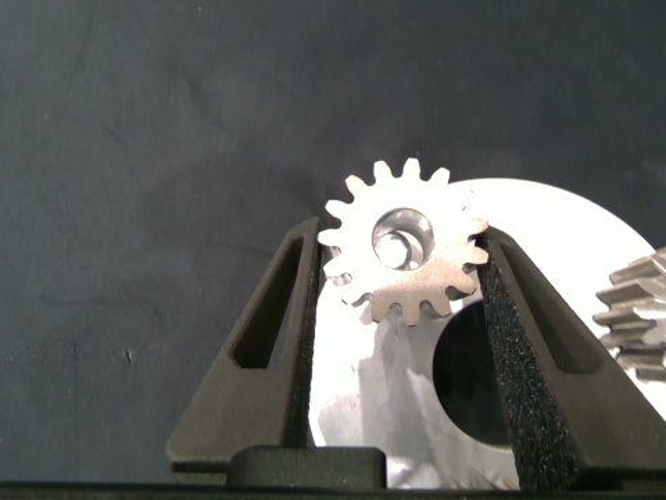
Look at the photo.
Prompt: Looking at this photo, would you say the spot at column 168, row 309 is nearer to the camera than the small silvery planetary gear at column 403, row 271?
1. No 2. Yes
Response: 1.

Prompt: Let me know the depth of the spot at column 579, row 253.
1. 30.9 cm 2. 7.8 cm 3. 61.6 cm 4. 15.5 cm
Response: 4.

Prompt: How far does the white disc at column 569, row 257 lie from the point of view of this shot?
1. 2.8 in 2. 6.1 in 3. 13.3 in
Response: 2.

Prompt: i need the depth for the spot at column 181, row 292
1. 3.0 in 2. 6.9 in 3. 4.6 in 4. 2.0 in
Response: 2.

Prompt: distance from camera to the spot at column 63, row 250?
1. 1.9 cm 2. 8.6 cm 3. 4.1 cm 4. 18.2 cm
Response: 4.

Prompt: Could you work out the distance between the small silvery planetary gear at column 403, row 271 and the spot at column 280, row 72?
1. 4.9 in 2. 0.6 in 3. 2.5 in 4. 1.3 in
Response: 1.

